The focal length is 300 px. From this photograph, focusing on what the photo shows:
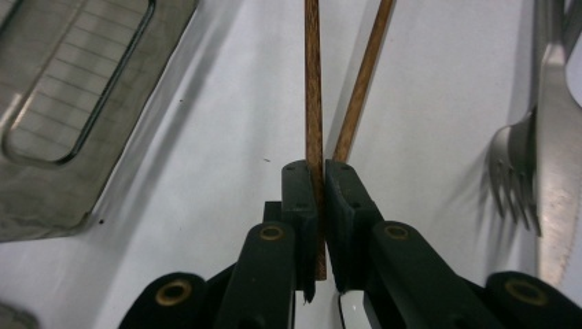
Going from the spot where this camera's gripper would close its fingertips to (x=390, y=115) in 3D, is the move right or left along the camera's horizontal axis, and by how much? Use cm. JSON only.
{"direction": "right", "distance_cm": 4.3}

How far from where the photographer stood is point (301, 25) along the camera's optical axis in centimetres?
16.6

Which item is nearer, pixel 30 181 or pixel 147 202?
pixel 30 181

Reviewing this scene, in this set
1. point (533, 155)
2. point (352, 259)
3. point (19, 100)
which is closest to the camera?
point (352, 259)

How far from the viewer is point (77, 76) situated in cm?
12.0

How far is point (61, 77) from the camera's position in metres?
0.117

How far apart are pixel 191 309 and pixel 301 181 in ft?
0.153

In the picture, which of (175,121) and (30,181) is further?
(175,121)

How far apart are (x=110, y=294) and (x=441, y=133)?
18.4 cm

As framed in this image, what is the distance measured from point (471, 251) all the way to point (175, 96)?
0.560 ft

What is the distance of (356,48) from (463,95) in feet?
0.205

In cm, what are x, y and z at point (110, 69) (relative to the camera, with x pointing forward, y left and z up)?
(12.7, 7.7, 4.1)

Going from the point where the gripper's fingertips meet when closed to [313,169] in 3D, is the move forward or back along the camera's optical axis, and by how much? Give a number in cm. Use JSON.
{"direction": "back", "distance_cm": 2.1}

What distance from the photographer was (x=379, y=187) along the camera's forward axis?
150mm

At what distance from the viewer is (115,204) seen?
0.150 metres

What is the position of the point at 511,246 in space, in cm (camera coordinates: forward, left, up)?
(14.5, -10.8, -4.0)

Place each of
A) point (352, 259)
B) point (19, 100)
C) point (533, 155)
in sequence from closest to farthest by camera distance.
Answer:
1. point (352, 259)
2. point (19, 100)
3. point (533, 155)

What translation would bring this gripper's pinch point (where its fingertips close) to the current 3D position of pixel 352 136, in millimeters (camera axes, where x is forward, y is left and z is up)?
(40, -22, 22)

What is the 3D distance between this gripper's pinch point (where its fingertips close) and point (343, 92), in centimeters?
6.7

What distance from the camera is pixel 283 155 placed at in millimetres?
154

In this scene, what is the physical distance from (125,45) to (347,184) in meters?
0.114

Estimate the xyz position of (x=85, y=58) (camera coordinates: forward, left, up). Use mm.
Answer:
(120, 83, 43)

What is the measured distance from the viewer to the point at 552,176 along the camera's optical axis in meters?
0.135

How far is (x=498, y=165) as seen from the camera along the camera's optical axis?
0.150 metres

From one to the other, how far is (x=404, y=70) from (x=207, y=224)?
5.16 inches

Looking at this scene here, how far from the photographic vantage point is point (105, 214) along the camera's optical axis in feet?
0.490

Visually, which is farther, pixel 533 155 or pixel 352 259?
pixel 533 155
